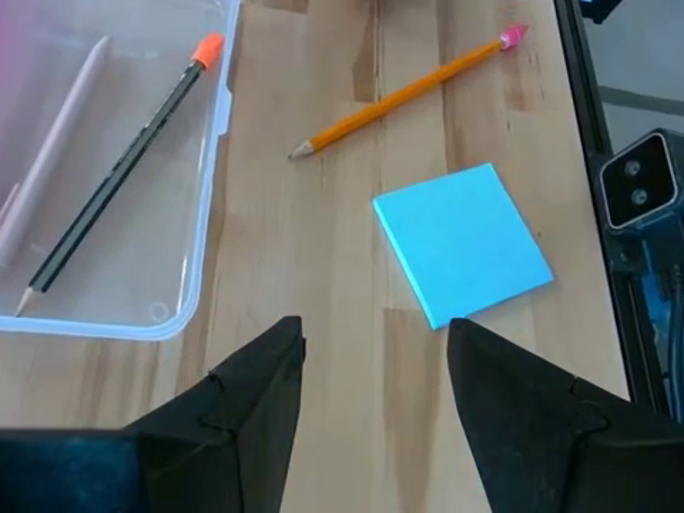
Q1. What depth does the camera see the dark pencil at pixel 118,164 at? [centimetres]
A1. 22

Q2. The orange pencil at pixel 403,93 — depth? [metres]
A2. 0.27

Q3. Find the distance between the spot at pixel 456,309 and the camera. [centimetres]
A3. 23

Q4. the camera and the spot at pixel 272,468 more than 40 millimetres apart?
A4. yes

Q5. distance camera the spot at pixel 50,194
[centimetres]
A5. 21

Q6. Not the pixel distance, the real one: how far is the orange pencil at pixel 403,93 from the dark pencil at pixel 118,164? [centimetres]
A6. 16

